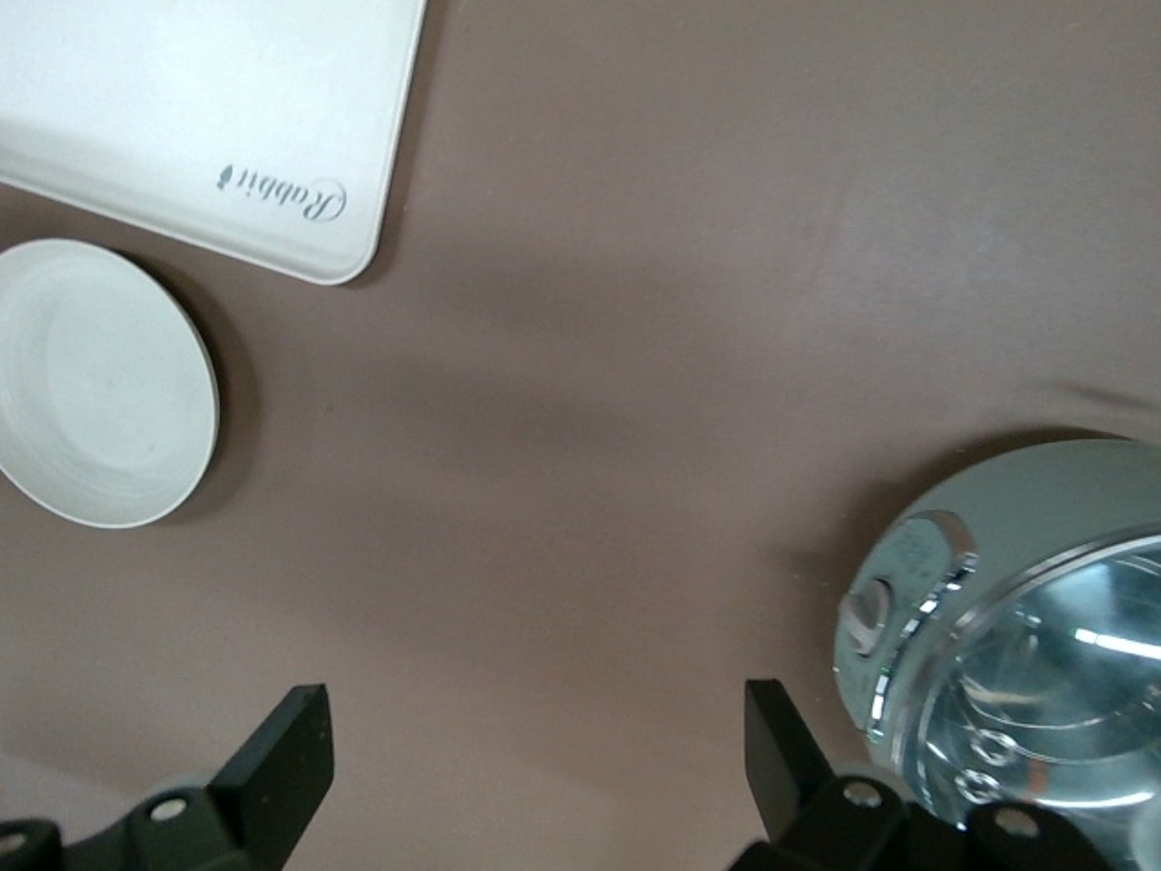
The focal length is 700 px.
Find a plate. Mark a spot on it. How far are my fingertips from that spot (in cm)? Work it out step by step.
Where the fingertips would meet: pixel (538, 694), depth ≈ 16.4 cm
Plate: pixel (106, 372), depth ≈ 48.7 cm
Ahead = object depth − fingertip depth = 48.7 − 16.4 = 32.3 cm
Right of the fingertips ≈ -32.5 cm
Down from the fingertips ≈ -10.6 cm
Distance = √(ahead² + right² + down²) = √(32.3² + (-32.5)² + (-10.6)²) = 47.0 cm
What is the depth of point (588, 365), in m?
0.433
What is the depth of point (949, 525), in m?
0.344
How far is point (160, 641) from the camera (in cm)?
54.7
